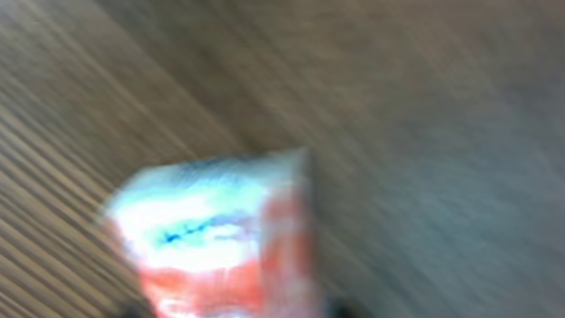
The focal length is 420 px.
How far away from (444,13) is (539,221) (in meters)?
0.070

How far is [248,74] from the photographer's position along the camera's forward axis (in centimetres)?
11.8

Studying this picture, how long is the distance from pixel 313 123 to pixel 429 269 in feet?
0.211

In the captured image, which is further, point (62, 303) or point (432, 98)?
point (62, 303)

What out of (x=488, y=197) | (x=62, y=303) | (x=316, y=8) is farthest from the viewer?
(x=62, y=303)

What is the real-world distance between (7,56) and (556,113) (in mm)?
156

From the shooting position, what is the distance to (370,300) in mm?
149

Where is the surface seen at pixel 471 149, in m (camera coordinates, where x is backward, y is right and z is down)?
(-0.125, 0.053, -0.003)

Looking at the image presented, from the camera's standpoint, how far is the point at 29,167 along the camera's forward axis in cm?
13.3

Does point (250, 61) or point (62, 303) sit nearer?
point (250, 61)

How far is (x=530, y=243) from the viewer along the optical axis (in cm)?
13.7

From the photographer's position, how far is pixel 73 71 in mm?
119

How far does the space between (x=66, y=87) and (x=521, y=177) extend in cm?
13.6

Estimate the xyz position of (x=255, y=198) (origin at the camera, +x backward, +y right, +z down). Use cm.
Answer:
(-9.7, -0.7, 0.9)

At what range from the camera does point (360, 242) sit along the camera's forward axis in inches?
5.48

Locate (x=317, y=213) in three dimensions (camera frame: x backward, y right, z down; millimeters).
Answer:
(-135, 11, 18)

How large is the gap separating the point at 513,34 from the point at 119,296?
0.502 ft

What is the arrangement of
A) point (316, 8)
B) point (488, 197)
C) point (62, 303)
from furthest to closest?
point (62, 303) → point (488, 197) → point (316, 8)

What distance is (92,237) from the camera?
0.143 metres

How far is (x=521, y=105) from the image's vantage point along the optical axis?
11.9 cm

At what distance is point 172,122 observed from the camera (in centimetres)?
12.4

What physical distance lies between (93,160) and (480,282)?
13.3 cm
